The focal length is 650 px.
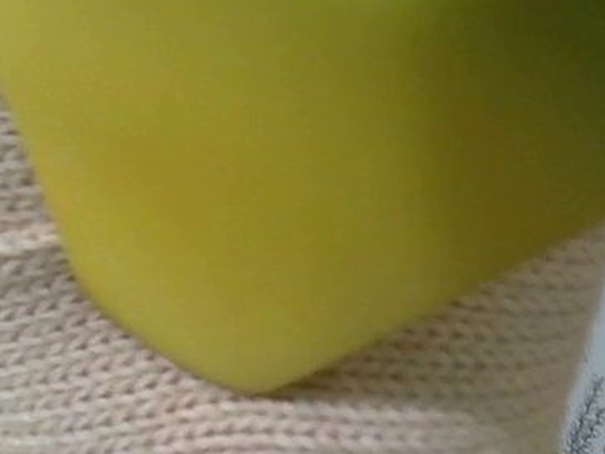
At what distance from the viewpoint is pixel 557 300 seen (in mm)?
48

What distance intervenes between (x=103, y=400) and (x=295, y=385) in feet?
0.05

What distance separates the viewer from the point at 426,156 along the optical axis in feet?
0.08

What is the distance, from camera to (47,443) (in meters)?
0.05

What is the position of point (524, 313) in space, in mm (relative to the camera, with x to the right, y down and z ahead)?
(16, 6, 47)

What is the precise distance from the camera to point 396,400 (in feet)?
0.15

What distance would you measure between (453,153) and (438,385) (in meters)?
0.03

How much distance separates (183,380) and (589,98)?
0.03 m

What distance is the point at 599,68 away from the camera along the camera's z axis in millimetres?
25

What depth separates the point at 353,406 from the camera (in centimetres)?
4.7

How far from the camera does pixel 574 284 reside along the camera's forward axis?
1.90 inches

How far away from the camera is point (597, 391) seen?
6.63 inches

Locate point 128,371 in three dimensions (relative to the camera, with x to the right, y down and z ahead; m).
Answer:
(-0.013, 0.010, 0.046)

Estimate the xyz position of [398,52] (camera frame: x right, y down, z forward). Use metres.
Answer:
(0.003, -0.006, 0.024)

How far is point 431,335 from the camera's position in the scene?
0.05m

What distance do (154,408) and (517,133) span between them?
3.2 cm
